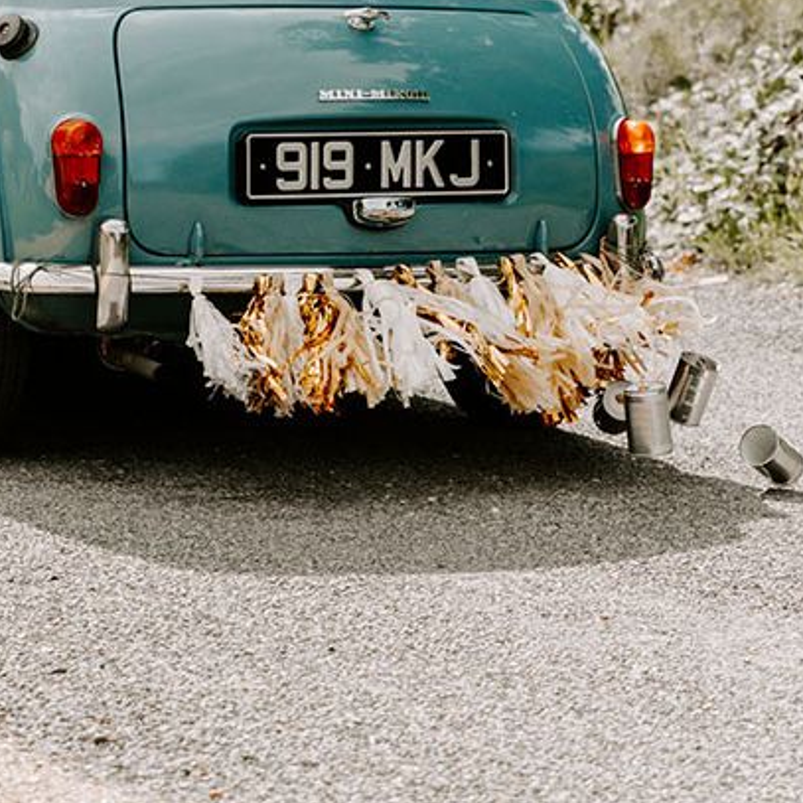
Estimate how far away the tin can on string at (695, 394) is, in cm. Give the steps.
Endpoints: (702, 354), (677, 425)
True size ~ 18.8 cm
Size in the image = sqrt((702 - 677)**2 + (425 - 354)**2) = 75 px
Focal length ~ 3700 px
Distance from the camera = focal length * true size / size in the image = 3700 * 18.8 / 75 = 927.5 cm
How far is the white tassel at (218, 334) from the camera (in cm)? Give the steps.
Endpoints: (191, 286), (246, 404)
True size ~ 31.0 cm
Size in the image = sqrt((246 - 191)**2 + (404 - 286)**2) = 130 px
Distance from the camera = focal length * true size / size in the image = 3700 * 31.0 / 130 = 882.3 cm
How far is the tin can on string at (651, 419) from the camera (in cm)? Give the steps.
Endpoints: (645, 387), (651, 460)
True size ~ 18.1 cm
Size in the image = sqrt((651 - 645)**2 + (460 - 387)**2) = 73 px
Distance from the camera = focal length * true size / size in the image = 3700 * 18.1 / 73 = 917.4 cm
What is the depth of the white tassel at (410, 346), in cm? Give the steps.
Endpoints: (371, 272), (420, 399)
True size ~ 32.6 cm
Size in the image = sqrt((420 - 371)**2 + (399 - 272)**2) = 136 px
Distance from the camera = focal length * true size / size in the image = 3700 * 32.6 / 136 = 886.9 cm
